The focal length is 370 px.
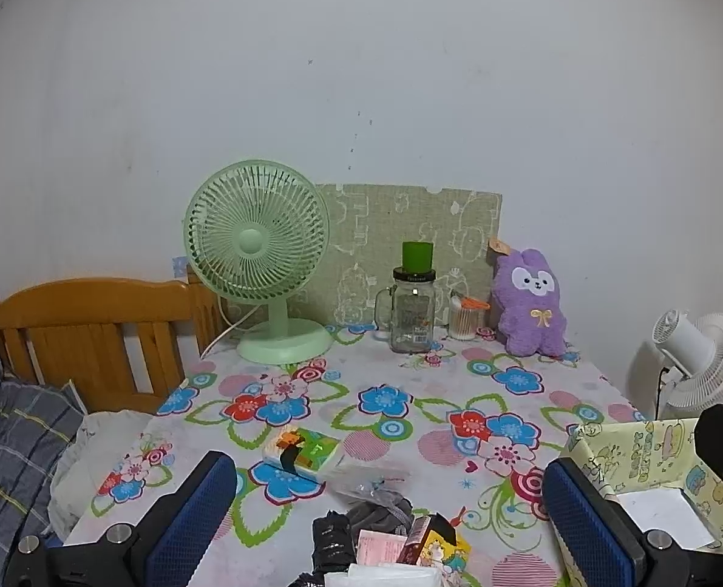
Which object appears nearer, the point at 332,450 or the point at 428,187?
the point at 332,450

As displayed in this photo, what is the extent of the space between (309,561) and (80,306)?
0.84 m

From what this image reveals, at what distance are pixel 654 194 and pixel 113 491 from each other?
113.2cm

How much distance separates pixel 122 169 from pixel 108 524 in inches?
28.61

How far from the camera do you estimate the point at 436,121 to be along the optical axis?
2.181 feet

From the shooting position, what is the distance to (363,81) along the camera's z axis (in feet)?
2.12

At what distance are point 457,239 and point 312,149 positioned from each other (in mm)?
336

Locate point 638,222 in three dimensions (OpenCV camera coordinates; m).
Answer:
(0.641, -0.195, 0.693)

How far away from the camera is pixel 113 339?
762mm

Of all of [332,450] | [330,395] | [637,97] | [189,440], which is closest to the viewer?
[332,450]

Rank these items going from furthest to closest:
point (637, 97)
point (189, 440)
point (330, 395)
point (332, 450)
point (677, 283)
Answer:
point (677, 283) → point (637, 97) → point (330, 395) → point (189, 440) → point (332, 450)

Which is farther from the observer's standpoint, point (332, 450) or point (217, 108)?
point (217, 108)

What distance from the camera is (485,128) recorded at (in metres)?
0.66

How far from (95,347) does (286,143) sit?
0.67m

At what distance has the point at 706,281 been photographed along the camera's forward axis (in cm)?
71.3

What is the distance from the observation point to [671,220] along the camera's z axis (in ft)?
2.24

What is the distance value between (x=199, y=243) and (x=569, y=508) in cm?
54.8

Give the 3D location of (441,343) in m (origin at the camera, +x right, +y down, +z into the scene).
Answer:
(0.149, 0.092, 0.681)

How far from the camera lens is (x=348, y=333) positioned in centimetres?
72.5

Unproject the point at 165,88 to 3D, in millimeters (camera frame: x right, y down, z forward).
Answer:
(-425, -459, 641)

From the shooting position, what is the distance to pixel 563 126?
0.65 meters

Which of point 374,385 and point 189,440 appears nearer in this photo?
point 189,440

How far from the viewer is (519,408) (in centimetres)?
46.3
